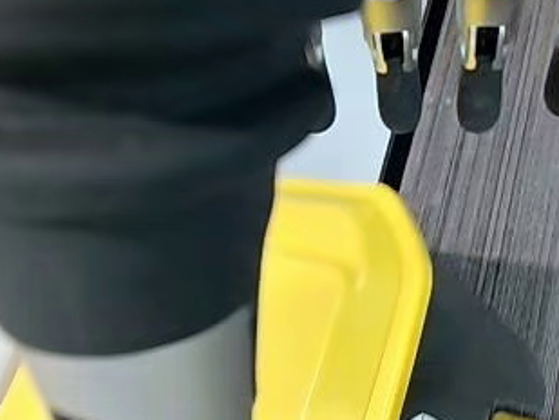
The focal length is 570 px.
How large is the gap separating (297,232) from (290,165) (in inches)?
15.84

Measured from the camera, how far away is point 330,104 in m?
0.074

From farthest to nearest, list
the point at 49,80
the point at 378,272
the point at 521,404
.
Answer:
the point at 521,404 > the point at 378,272 > the point at 49,80

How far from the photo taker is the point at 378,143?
88.4cm

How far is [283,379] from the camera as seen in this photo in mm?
309

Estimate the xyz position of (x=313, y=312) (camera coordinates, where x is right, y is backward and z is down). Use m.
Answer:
(0.020, -0.318, 0.057)

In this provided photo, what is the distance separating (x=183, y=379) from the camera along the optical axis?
6.4cm

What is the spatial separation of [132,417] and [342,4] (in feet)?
0.167

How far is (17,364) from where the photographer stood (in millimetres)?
480

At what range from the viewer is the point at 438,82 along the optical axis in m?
0.881

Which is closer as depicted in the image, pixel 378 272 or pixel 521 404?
pixel 378 272

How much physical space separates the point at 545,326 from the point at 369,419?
436 mm

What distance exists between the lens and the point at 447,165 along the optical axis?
802mm

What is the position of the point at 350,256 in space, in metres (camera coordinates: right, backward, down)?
(0.041, -0.322, 0.026)

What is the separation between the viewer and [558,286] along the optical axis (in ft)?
2.076

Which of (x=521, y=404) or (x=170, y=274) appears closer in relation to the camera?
(x=170, y=274)

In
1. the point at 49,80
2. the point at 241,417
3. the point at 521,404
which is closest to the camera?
the point at 49,80

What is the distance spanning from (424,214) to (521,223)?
144 mm

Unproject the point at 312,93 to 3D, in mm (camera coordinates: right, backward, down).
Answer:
(4, -66, -13)

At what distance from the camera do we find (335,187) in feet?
1.145

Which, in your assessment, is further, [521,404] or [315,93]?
[521,404]

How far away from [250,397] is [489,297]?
26.24 inches

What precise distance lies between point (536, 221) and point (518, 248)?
0.137ft
